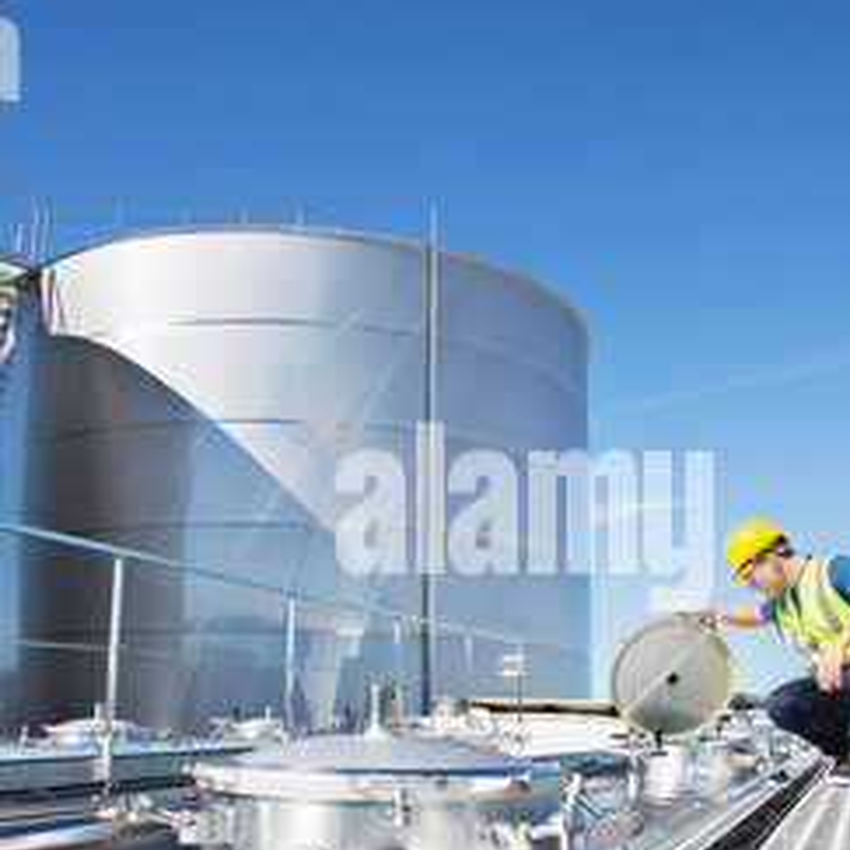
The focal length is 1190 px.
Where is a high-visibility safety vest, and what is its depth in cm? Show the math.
Pixel: (816, 613)
Opposite edges: (806, 564), (848, 662)
Size in pixels = √((848 − 806)² + (662 − 564)²) = 107 px
True size ≈ 42.6 cm
Depth = focal length × true size ÷ size in pixels = 1190 × 42.6 ÷ 107 = 473.8 cm
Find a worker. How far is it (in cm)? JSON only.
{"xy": [827, 645], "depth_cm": 477.2}
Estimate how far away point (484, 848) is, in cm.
337.2
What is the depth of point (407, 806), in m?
3.270
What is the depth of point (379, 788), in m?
3.252
